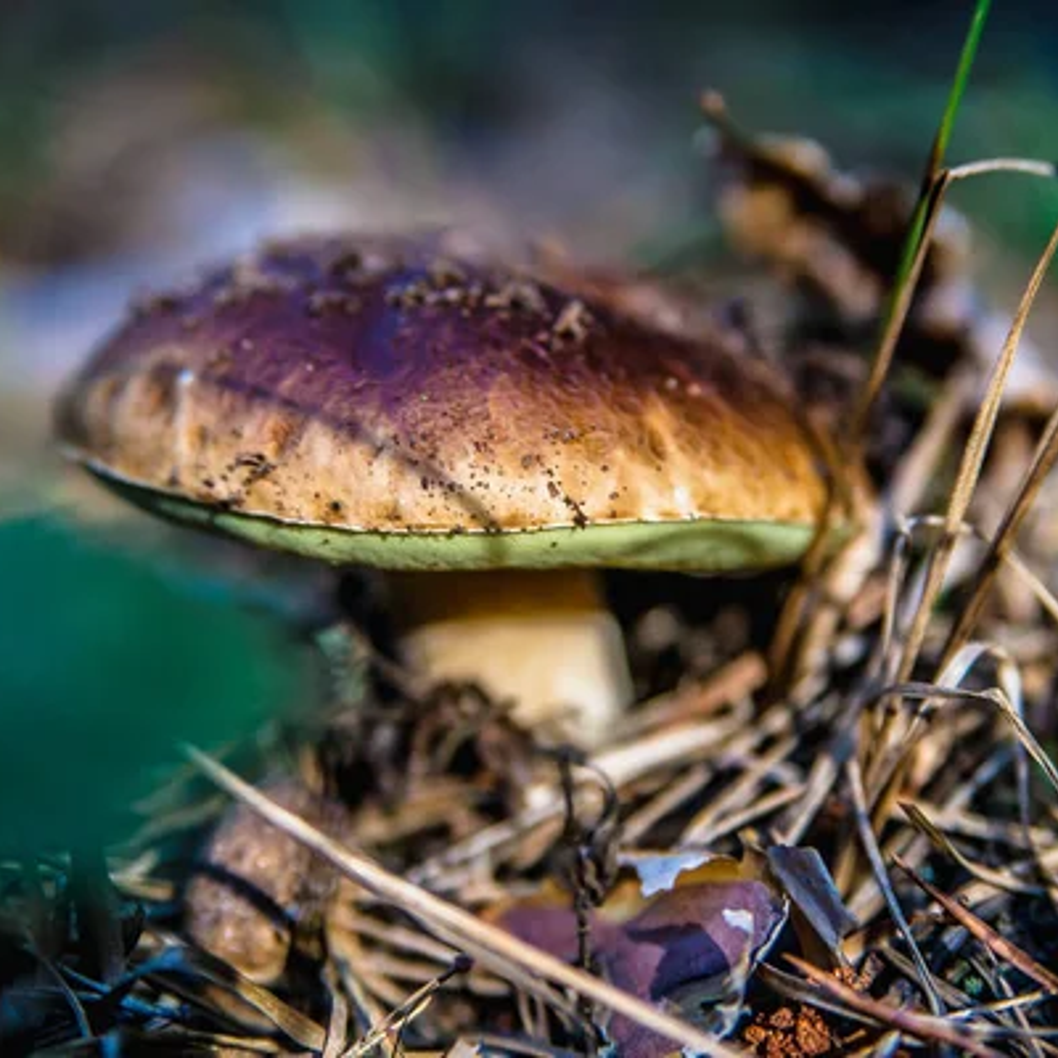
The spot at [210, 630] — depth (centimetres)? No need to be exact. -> Close to 9 cm.
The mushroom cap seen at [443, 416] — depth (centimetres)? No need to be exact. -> Close to 13 cm.
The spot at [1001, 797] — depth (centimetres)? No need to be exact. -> Close to 15 cm.
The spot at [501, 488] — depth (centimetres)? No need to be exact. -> Close to 13 cm.
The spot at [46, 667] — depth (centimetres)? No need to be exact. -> Close to 9 cm.
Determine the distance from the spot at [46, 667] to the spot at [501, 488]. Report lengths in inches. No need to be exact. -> They're about 2 in apart.
